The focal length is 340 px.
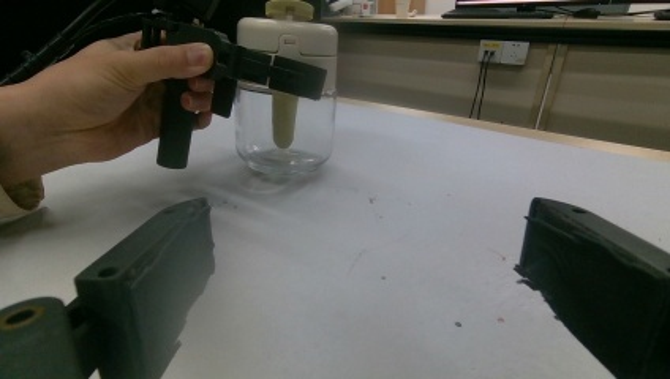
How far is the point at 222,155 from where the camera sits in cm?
35.5

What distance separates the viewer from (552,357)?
151 millimetres

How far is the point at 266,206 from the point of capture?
0.267 m

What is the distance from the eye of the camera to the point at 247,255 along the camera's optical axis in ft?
0.713

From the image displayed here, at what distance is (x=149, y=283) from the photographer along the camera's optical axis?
64 mm

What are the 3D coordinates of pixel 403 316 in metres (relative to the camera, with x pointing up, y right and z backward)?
(-0.064, 0.035, -0.172)

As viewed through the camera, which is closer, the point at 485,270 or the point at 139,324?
the point at 139,324

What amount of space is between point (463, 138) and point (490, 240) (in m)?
0.195

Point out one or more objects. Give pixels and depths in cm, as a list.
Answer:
- cream lid [286, 37]: 23.8 cm

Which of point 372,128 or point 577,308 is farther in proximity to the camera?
point 372,128

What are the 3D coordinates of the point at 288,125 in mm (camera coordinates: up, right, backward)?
(50, -36, -271)

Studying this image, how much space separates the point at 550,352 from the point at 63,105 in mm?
292

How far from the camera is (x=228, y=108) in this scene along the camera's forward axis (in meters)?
0.264

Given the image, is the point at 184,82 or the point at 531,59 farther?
the point at 531,59

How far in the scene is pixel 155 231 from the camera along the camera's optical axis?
0.243ft

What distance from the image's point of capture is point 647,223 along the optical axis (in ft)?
0.780

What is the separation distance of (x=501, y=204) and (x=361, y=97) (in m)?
1.531

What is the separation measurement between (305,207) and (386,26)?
4.810ft
